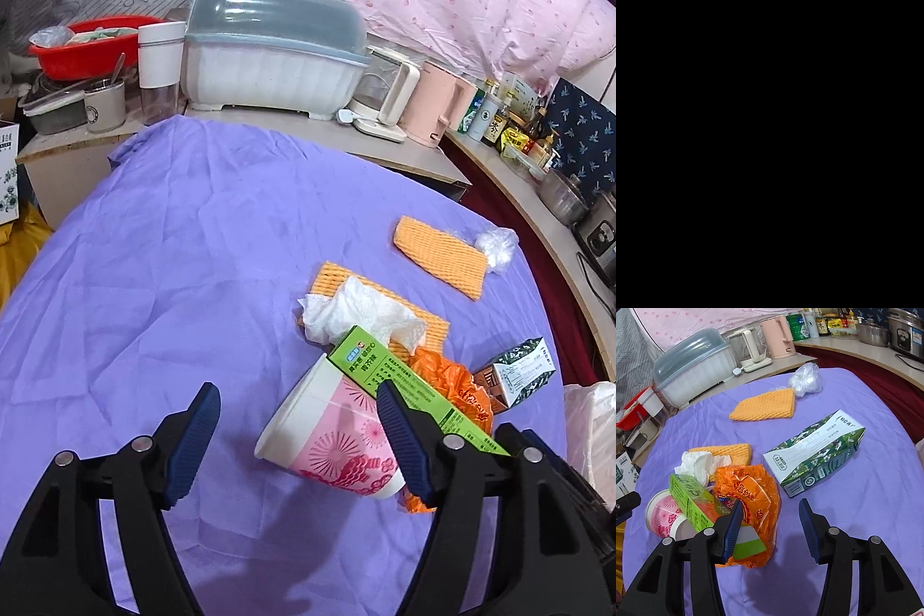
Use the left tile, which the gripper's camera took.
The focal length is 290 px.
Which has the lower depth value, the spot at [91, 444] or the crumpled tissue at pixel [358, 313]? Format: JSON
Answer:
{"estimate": "spot at [91, 444]"}
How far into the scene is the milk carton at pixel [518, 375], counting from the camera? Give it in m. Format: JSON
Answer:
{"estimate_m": 0.227}
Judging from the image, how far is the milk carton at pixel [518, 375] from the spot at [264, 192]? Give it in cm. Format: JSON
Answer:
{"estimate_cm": 33.6}
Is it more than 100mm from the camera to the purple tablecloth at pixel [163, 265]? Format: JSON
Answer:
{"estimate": true}
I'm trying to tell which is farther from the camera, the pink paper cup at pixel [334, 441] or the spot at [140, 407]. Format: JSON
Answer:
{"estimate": "spot at [140, 407]"}
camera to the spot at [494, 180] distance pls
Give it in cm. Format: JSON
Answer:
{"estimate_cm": 58.9}
